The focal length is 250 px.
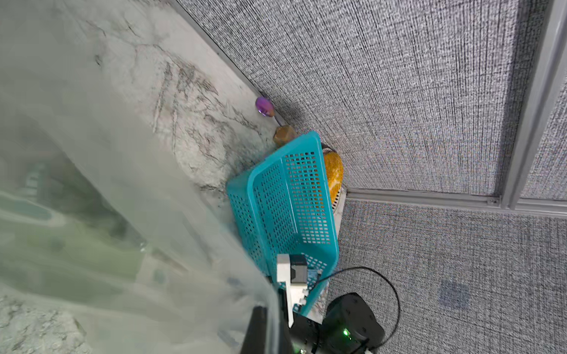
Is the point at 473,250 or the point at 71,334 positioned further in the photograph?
the point at 473,250

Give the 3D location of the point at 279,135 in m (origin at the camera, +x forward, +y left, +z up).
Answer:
(0.610, 0.010, 0.093)

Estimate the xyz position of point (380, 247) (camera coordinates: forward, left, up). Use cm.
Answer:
(95.2, -34.8, -24.1)

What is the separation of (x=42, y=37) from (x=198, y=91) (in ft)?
0.722

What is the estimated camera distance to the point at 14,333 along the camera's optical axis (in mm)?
257

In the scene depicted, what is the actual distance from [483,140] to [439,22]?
1.098ft

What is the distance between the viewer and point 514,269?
76.0cm

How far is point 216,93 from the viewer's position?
48.4cm

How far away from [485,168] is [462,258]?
0.285 meters

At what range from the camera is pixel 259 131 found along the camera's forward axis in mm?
587

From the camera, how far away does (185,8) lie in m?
0.440

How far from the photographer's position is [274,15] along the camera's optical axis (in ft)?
1.436

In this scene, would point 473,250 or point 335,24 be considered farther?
point 473,250

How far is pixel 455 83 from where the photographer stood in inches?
19.18

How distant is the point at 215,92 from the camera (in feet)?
1.579

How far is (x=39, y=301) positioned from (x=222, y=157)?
0.332 meters

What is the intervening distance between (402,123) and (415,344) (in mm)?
638

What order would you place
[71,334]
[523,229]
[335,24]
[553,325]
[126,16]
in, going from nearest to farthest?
[71,334] < [126,16] < [335,24] < [553,325] < [523,229]

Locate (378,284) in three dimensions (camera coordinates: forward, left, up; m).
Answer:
(0.913, -0.326, -0.353)

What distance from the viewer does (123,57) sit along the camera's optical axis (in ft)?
1.129

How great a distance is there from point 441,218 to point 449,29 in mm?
655

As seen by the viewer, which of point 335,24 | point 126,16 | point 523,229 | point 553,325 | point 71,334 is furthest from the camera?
point 523,229

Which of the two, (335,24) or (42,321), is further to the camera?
(335,24)
